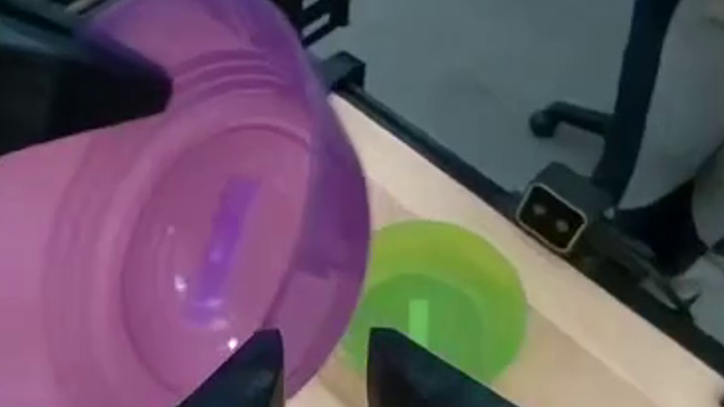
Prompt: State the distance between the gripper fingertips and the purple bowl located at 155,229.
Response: 10.2cm

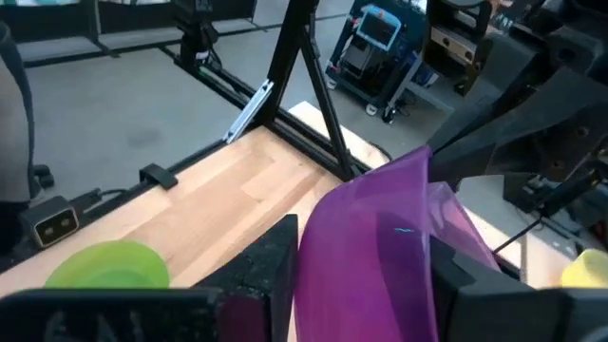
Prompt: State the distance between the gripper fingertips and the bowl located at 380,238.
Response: 3.0cm

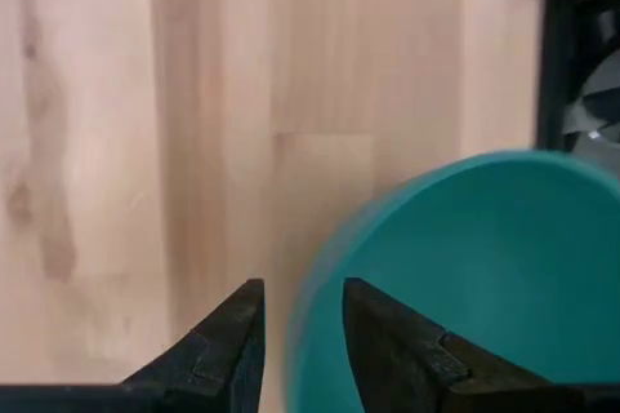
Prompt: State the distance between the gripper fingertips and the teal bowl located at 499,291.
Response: 11.3cm

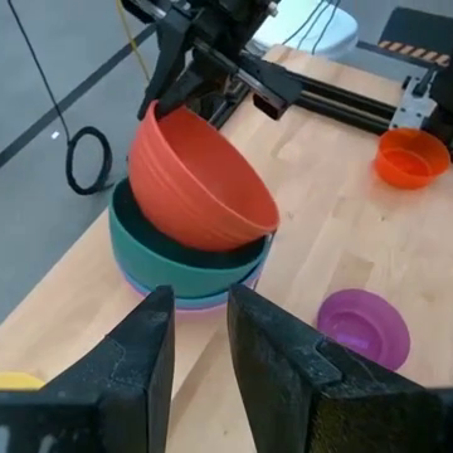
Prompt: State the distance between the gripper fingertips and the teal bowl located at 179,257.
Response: 24.7cm

